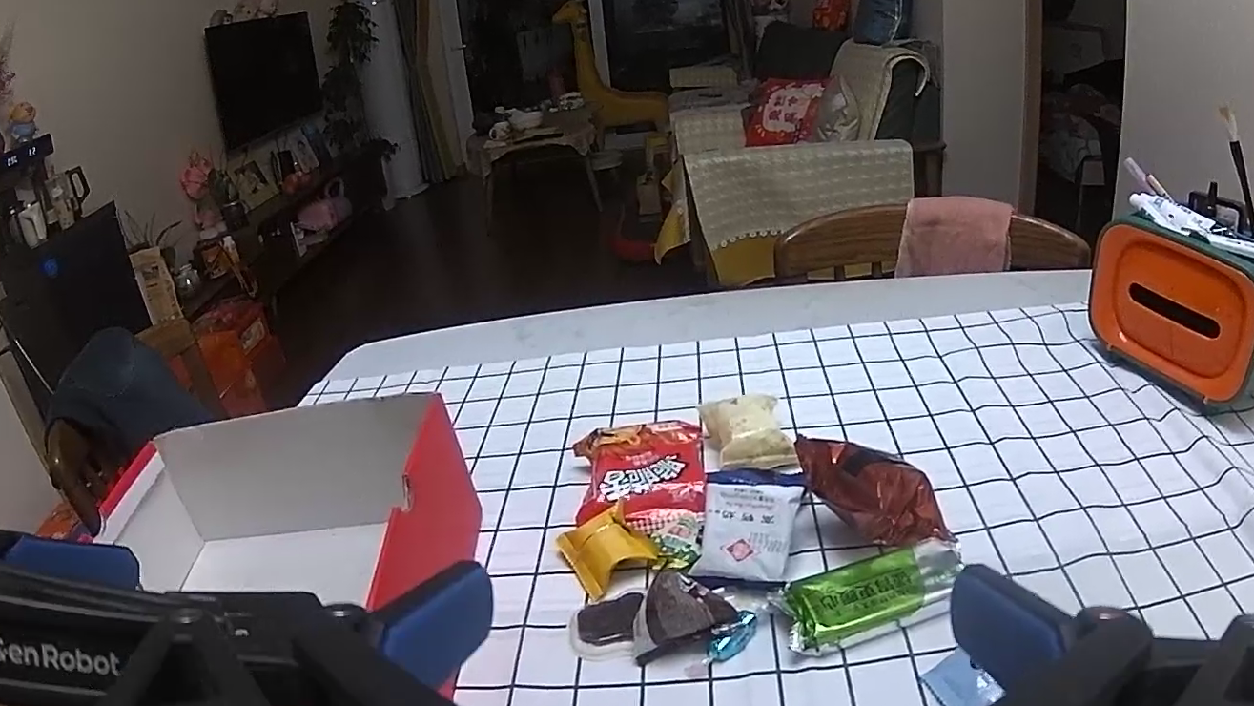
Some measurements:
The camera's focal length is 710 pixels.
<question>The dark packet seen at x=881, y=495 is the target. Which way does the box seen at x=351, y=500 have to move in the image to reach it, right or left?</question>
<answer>Right</answer>
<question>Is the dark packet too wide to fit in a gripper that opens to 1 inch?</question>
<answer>Yes</answer>
